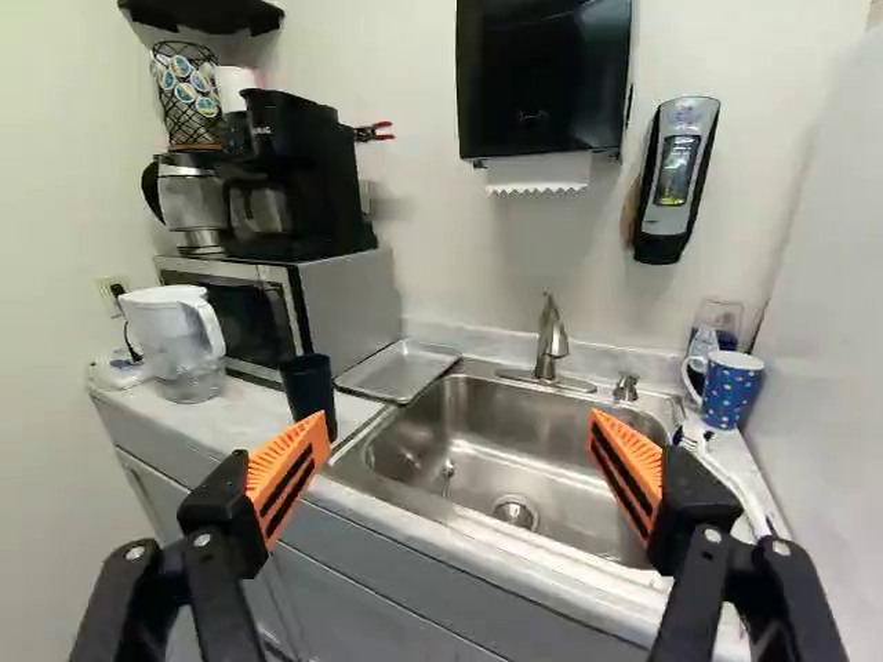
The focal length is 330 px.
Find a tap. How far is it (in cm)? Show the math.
Location: (553, 348)
Edges: (549, 379), (557, 308)
Apparent span = sqrt((557 - 549)^2 + (379 - 308)^2) = 71 px
Real span ≈ 17.9 cm
Depth = focal length * real span / apparent span = 330 * 17.9 / 71 = 83.2 cm
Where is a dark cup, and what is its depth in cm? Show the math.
Location: (308, 385)
Edges: (289, 401), (332, 395)
Apparent span = sqrt((332 - 289)^2 + (401 - 395)^2) = 43 px
Real span ≈ 7.7 cm
Depth = focal length * real span / apparent span = 330 * 7.7 / 43 = 59.1 cm
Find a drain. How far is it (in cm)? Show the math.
Location: (511, 509)
Edges: (494, 503), (537, 518)
Apparent span = sqrt((537 - 494)^2 + (518 - 503)^2) = 46 px
Real span ≈ 9.5 cm
Depth = focal length * real span / apparent span = 330 * 9.5 / 46 = 68.2 cm
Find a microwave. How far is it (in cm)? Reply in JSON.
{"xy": [335, 306], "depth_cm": 80.8}
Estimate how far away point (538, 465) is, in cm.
80.1
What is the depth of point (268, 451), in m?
0.139
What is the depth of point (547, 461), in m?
0.800
